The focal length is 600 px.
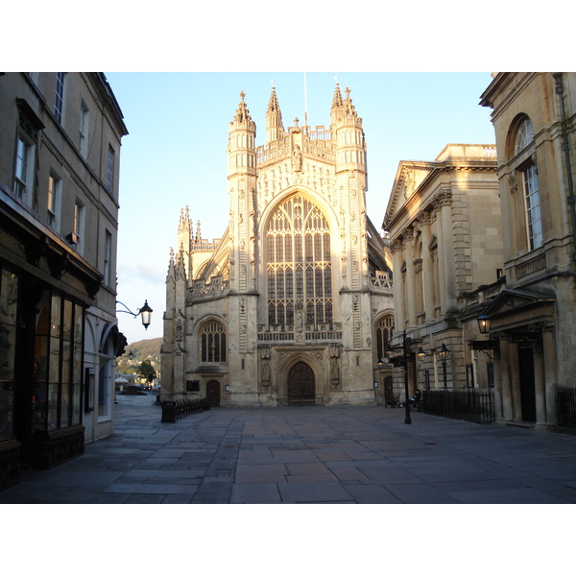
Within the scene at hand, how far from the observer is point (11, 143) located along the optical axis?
10.9 metres

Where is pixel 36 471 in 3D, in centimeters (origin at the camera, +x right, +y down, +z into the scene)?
(-438, 321, 1052)

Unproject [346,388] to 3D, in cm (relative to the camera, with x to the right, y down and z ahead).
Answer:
(440, 760, 4566)

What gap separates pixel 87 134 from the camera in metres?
16.6

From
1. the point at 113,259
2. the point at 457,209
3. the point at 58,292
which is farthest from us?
the point at 457,209

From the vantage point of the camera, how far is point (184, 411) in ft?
98.6

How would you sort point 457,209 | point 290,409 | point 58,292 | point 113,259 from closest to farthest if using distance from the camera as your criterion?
1. point 58,292
2. point 113,259
3. point 457,209
4. point 290,409

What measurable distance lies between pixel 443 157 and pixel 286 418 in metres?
14.6

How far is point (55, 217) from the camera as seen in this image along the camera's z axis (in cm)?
1391

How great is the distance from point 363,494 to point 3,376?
222 inches

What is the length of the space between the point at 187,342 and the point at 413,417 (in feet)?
86.6

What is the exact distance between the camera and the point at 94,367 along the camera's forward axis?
1603 centimetres

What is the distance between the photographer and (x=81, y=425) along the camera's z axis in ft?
42.6

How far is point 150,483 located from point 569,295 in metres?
12.1

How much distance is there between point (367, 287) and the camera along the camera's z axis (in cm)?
4678

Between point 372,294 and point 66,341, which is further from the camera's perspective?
point 372,294

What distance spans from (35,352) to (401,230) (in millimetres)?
26436

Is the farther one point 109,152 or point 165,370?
point 165,370

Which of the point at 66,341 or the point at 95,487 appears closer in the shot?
the point at 95,487

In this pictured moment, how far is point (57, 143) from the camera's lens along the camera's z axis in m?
13.6

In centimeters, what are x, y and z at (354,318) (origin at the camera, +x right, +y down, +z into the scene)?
(513, 233, 4638)

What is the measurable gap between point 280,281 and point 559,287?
33.5 metres

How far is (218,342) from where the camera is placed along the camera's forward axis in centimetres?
4866
